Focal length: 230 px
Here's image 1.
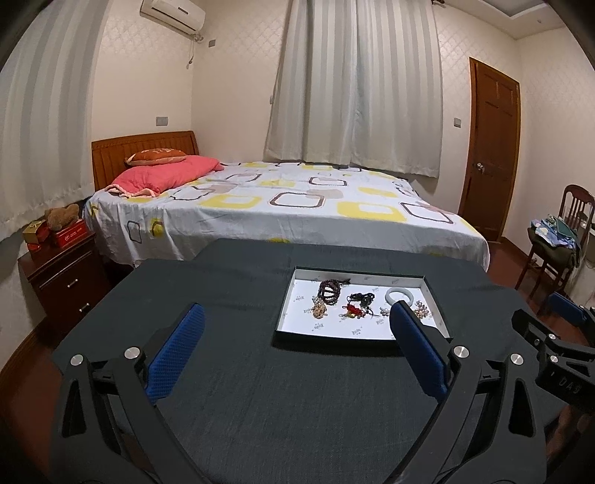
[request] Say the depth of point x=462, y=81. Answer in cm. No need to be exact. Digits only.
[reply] 142
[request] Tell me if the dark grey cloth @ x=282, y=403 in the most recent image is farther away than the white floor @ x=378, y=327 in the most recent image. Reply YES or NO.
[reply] NO.
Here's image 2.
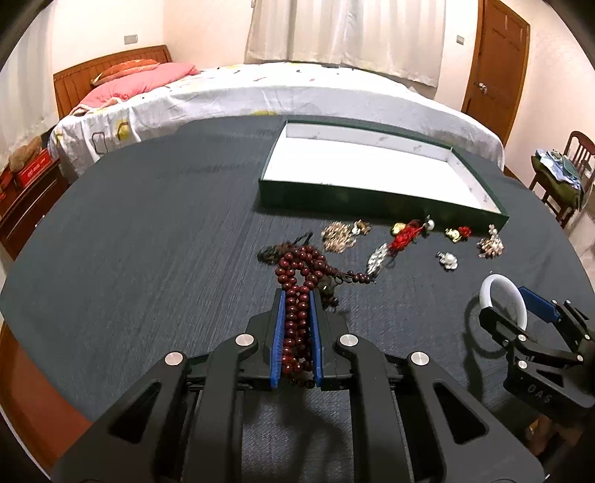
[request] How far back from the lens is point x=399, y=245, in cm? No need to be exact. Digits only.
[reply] 20
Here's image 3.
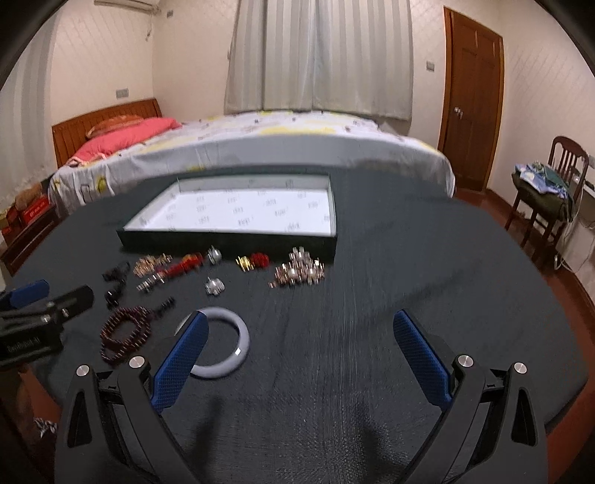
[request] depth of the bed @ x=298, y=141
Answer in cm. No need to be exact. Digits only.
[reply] 62
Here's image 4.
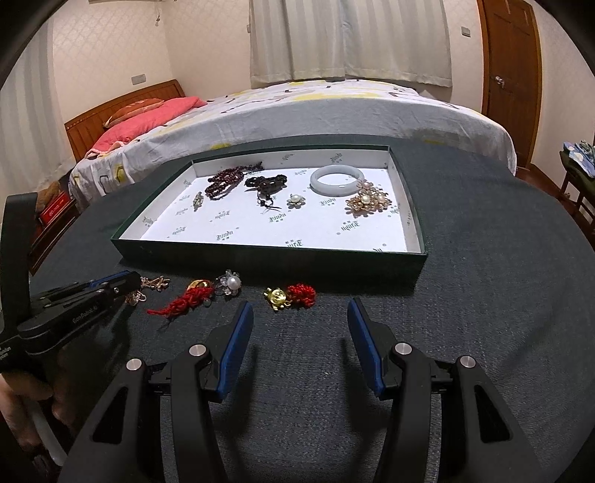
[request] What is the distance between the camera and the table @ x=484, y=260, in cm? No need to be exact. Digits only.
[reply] 16
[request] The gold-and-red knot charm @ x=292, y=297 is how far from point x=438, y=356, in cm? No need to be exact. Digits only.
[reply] 11
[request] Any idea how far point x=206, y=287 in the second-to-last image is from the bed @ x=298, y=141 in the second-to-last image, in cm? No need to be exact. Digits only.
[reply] 54
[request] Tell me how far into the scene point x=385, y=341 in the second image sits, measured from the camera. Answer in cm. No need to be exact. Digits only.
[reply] 15
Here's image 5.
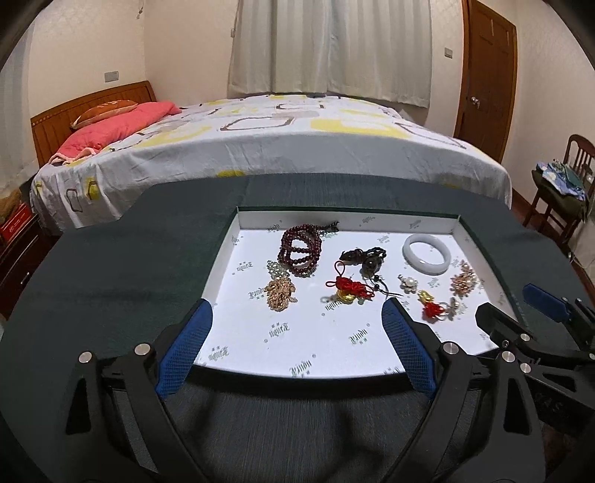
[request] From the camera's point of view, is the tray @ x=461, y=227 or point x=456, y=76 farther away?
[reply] point x=456, y=76
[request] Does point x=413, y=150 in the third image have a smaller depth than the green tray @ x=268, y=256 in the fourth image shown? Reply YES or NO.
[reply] NO.
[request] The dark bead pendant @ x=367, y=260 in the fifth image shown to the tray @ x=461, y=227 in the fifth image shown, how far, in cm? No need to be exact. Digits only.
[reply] 17
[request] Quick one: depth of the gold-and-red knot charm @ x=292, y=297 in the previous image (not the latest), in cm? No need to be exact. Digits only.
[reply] 16
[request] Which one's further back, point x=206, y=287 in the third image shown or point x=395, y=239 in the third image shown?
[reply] point x=395, y=239 in the third image shown
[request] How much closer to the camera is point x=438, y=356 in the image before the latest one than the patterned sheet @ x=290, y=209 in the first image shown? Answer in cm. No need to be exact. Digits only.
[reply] 73
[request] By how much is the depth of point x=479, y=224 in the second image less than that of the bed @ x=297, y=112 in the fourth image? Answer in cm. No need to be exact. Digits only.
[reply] 26
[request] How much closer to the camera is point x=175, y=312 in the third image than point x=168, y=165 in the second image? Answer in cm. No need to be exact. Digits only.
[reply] 11
